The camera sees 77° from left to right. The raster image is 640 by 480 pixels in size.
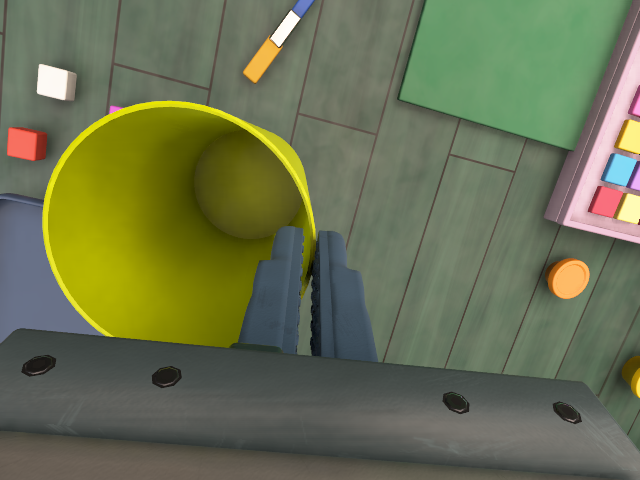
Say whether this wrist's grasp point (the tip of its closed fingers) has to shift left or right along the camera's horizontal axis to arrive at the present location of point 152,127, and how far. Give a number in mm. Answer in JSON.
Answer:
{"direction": "left", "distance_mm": 71}

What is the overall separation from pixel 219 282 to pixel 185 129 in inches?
3.61

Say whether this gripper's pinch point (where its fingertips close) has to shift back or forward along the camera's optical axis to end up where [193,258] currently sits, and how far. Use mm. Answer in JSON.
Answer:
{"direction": "forward", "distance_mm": 100}

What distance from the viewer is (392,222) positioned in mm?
469

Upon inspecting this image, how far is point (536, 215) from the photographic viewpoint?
501 millimetres

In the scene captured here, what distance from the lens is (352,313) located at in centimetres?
11.1

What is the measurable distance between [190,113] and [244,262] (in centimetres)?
13.3

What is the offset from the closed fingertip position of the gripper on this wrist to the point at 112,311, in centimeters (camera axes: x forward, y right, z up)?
(0.9, -8.5, -2.7)

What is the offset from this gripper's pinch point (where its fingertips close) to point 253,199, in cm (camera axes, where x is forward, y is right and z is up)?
(16.8, -5.1, 3.8)

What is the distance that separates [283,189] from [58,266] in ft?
0.642

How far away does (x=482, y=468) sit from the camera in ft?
0.204

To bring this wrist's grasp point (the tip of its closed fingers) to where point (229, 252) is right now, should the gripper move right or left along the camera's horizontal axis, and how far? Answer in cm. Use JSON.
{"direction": "left", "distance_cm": 6.3}

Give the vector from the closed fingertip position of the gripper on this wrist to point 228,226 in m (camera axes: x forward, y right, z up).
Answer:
(0.173, -0.073, 0.016)

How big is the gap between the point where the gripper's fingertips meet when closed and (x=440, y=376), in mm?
95

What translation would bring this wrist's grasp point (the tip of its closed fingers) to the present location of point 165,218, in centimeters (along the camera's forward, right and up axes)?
(9.9, -9.7, 1.8)

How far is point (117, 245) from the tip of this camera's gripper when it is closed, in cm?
10.3

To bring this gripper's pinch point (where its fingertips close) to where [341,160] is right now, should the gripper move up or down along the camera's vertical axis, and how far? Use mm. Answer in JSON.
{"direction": "up", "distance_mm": 92}

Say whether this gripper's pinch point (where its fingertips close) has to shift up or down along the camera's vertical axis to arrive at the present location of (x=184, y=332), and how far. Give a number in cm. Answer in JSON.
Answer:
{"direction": "down", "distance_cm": 3.9}

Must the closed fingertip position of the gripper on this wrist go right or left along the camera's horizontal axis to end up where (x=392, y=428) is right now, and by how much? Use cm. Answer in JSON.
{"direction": "right", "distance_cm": 1.7}

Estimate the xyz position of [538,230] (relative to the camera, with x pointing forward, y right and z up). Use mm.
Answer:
(508, 278, 12)
